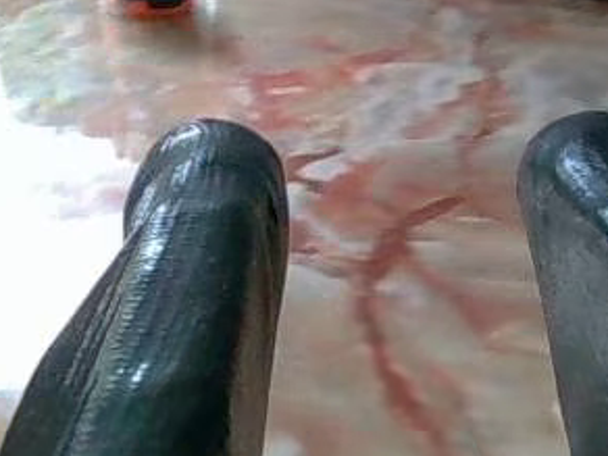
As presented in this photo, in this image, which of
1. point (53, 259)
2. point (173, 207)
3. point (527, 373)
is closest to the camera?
point (173, 207)

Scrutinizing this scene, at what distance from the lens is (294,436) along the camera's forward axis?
0.858ft

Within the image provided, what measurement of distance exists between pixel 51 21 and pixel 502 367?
0.437 meters

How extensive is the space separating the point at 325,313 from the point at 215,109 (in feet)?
0.610

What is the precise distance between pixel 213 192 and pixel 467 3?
59.4 centimetres

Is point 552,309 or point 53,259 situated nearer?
point 552,309

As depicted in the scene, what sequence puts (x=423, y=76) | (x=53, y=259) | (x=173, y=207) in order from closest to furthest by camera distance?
1. (x=173, y=207)
2. (x=53, y=259)
3. (x=423, y=76)

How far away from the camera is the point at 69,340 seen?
0.068 metres

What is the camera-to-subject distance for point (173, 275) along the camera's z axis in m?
0.070

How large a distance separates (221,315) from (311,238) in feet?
0.934

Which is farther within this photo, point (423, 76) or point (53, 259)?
point (423, 76)

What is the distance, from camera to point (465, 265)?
33.5cm

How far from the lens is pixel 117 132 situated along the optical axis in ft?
1.431

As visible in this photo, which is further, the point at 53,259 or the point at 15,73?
the point at 15,73

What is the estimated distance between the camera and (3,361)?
29.1cm

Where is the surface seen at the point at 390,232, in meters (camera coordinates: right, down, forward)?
(0.036, 0.001, 0.356)

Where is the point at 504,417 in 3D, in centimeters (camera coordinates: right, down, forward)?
(6.2, 5.8, 26.7)

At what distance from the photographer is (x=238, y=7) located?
621mm

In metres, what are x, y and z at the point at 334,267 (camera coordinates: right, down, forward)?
(0.012, 0.015, 0.334)

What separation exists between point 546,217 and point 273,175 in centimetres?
3.1

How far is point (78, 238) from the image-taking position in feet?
1.160

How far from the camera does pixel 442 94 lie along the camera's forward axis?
47.7 centimetres

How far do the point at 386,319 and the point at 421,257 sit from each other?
43mm
